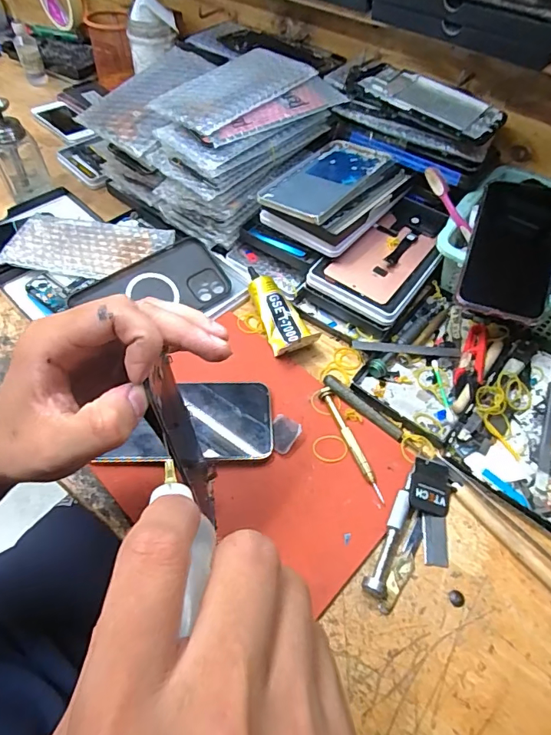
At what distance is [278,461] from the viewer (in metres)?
0.39

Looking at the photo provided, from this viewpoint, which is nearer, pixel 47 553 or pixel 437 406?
pixel 437 406

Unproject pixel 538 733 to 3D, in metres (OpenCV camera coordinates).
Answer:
(0.165, 0.229, 0.298)

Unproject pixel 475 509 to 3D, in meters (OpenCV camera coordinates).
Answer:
(0.161, 0.114, 0.375)

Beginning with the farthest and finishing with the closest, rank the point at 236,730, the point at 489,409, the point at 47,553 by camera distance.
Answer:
the point at 47,553
the point at 489,409
the point at 236,730

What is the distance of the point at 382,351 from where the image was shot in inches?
17.73

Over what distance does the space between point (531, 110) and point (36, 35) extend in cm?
81.0

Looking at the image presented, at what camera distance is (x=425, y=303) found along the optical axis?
19.80 inches

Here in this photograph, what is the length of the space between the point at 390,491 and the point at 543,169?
41.4 centimetres

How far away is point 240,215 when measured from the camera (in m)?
0.50

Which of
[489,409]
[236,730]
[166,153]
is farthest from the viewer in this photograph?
[166,153]

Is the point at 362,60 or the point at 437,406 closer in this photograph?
the point at 437,406

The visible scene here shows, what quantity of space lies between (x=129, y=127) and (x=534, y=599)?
1.828 feet

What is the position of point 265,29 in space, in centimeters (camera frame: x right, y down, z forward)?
(-1.3, -45.0, 58.9)

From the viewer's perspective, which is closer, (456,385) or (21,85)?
(456,385)

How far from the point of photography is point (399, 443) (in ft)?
1.32

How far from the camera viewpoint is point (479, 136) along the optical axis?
1.470 feet

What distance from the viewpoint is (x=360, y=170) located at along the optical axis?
495 millimetres

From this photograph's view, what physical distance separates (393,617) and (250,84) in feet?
1.63

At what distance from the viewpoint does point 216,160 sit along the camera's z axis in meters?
0.43

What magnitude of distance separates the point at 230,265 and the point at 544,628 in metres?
0.43

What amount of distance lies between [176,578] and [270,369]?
12.47 inches

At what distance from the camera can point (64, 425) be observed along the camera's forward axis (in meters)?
0.21
